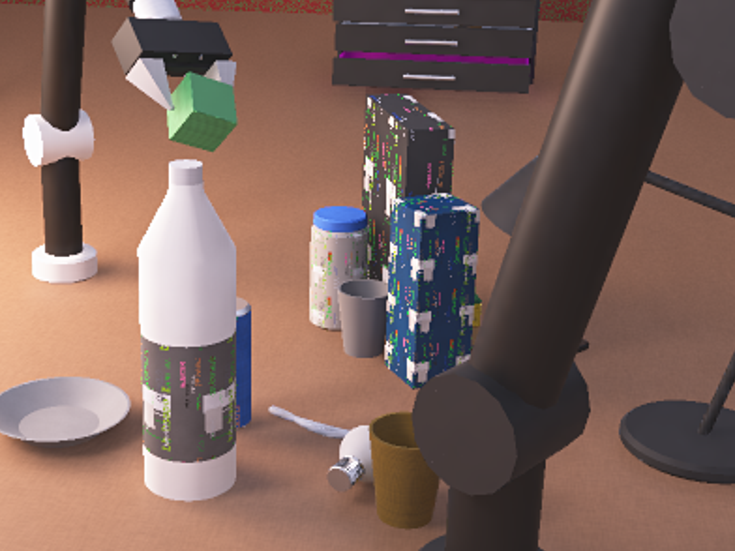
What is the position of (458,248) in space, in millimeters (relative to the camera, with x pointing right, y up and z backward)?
(98, 30, -1290)

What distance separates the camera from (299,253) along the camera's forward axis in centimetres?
175.1

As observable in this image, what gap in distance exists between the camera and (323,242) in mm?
1433

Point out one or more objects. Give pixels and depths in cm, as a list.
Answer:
- cube (201,113): 118.1 cm
- jar (336,259): 143.5 cm
- box (430,285): 128.9 cm
- bottle (188,343): 102.5 cm

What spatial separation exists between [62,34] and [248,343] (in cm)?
53.8

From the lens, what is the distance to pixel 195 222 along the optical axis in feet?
3.305

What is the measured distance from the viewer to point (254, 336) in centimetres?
144.9

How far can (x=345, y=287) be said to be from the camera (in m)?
1.414

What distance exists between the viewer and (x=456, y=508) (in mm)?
904

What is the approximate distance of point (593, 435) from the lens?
1.242 m

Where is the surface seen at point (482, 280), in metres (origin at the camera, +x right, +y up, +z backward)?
(0.161, -0.006, -1.673)

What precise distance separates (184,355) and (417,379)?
0.368 metres

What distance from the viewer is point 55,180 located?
5.112 feet

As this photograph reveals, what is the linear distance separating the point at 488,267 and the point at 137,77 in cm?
70.0
